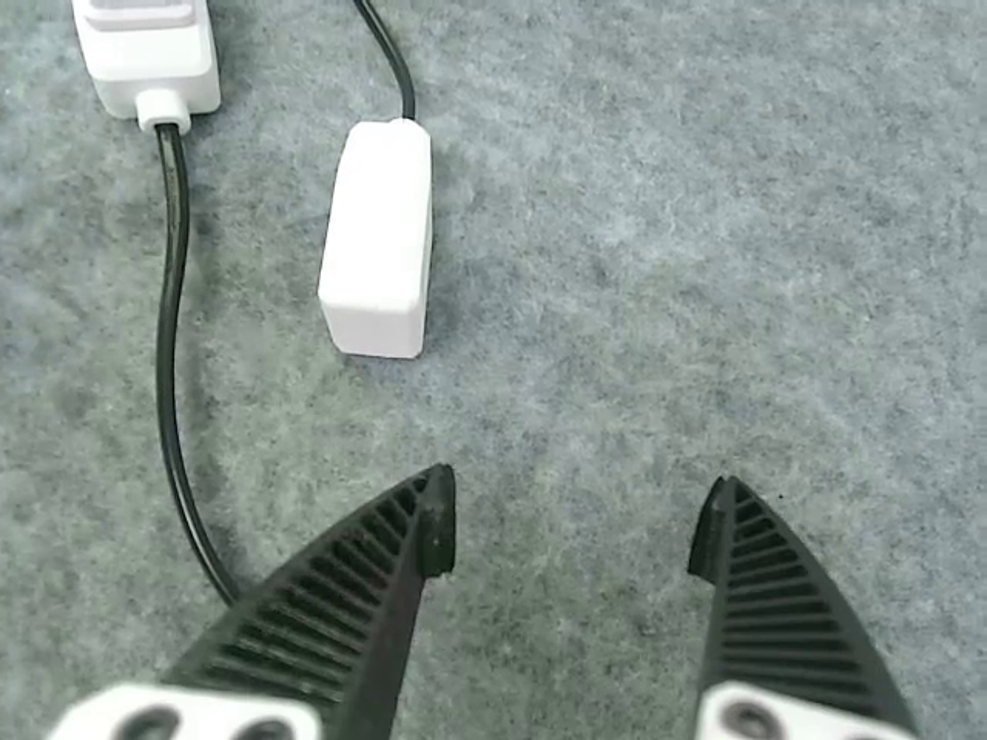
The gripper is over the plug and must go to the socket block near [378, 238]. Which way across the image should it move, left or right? Right.
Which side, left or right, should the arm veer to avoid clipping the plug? Right.
